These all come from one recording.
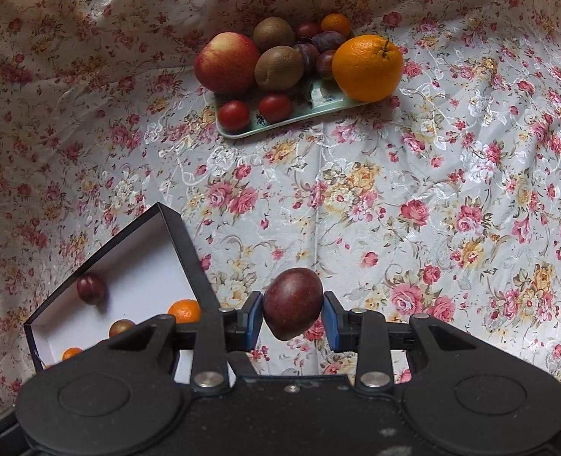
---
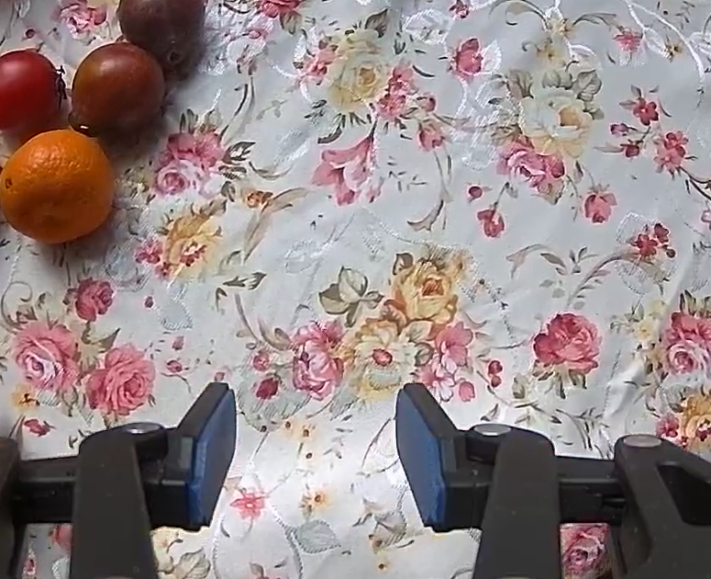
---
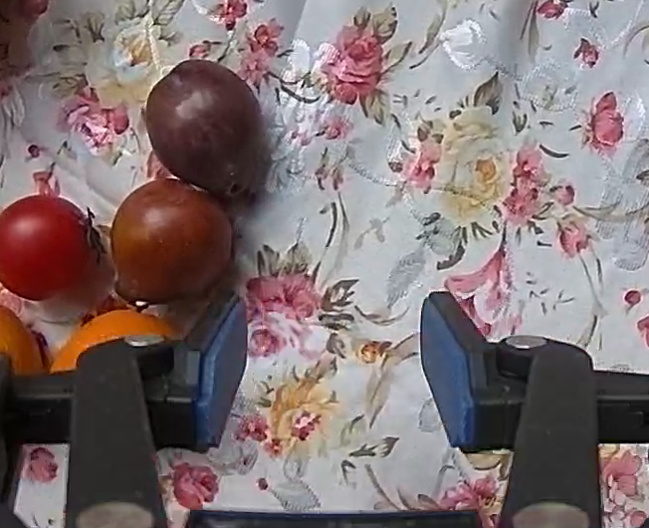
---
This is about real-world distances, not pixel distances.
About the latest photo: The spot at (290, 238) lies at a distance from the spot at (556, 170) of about 3.3 inches.
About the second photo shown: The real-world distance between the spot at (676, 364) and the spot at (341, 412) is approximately 5.1 inches.
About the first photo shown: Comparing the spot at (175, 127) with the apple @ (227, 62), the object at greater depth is the spot at (175, 127).
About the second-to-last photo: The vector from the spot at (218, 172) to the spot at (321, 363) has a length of 3.1 inches.
